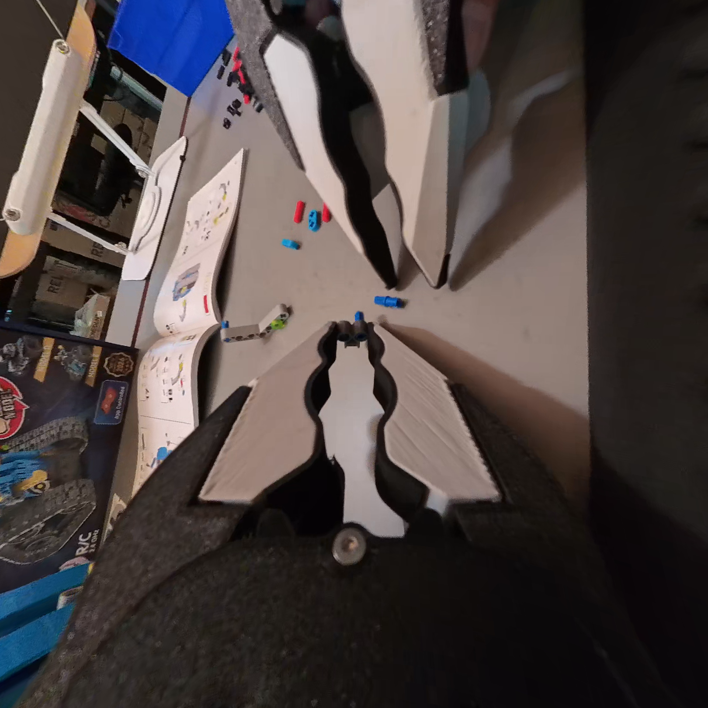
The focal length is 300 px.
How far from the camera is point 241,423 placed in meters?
0.08

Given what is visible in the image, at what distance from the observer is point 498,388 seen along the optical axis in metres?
0.11

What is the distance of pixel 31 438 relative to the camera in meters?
0.31

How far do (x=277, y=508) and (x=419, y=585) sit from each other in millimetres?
32

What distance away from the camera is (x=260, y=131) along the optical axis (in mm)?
291

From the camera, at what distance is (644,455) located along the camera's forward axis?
7.5 centimetres

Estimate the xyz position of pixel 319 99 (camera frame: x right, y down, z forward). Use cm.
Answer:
(-1.3, -9.3, 10.8)

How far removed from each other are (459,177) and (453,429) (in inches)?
3.30

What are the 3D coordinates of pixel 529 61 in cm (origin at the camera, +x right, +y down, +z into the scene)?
(7.7, -12.9, 13.1)

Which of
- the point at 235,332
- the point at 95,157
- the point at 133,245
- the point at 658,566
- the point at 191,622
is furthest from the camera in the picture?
the point at 95,157

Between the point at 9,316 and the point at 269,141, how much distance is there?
1.63m

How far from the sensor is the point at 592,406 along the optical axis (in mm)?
92

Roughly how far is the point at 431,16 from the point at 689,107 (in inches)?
2.89

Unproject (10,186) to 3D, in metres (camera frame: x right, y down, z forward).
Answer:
(-0.359, -0.175, 0.311)

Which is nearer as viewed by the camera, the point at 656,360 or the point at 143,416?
the point at 656,360

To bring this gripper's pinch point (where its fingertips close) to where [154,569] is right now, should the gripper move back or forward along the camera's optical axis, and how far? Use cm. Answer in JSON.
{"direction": "back", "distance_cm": 10.1}

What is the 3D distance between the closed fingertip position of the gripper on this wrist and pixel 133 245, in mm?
535

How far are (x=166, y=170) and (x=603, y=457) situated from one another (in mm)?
626

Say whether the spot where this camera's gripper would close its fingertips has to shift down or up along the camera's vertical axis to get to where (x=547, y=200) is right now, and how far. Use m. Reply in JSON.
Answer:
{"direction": "up", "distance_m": 0.046}

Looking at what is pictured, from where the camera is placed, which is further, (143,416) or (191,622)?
(143,416)

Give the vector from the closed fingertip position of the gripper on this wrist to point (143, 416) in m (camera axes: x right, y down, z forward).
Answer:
(-0.219, 0.079, 0.157)

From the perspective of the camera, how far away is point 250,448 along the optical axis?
0.07 m

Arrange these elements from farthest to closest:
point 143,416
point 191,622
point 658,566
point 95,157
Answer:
point 95,157 > point 143,416 > point 658,566 > point 191,622

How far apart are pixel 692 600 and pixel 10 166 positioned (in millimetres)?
574

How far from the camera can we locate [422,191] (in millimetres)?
101

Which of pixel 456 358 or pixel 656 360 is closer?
pixel 656 360

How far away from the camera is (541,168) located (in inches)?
4.69
